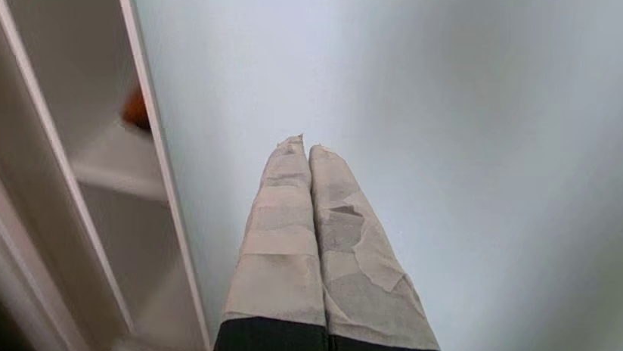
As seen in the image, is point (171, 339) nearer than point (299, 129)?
No

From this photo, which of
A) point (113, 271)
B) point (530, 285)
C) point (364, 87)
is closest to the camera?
point (364, 87)

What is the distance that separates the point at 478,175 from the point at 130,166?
1.685 feet

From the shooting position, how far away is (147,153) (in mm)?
747

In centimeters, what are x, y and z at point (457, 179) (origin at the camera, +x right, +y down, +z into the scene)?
(12.7, 0.4, 44.7)

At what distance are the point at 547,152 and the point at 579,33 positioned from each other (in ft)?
0.321

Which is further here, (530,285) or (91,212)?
(91,212)

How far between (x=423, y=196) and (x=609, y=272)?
17.6 centimetres

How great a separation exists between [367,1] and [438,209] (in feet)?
0.674

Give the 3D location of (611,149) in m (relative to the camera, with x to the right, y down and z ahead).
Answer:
(0.224, -0.019, 0.390)

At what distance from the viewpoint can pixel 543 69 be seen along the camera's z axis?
0.367 meters

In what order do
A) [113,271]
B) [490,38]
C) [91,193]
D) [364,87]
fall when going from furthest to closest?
1. [113,271]
2. [91,193]
3. [364,87]
4. [490,38]

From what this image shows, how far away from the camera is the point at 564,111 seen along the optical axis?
1.254ft

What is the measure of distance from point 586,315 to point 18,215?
2.381 feet

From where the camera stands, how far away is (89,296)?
893 mm

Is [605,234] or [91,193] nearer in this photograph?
[605,234]

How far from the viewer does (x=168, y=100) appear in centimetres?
48.7

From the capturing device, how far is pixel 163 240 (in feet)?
3.577

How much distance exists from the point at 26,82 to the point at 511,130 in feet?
1.985

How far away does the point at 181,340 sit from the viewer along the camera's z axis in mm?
1030

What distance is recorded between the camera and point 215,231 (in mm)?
594

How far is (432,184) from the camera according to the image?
45.7cm

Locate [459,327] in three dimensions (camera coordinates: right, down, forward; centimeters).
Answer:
(16.6, 17.3, 56.9)
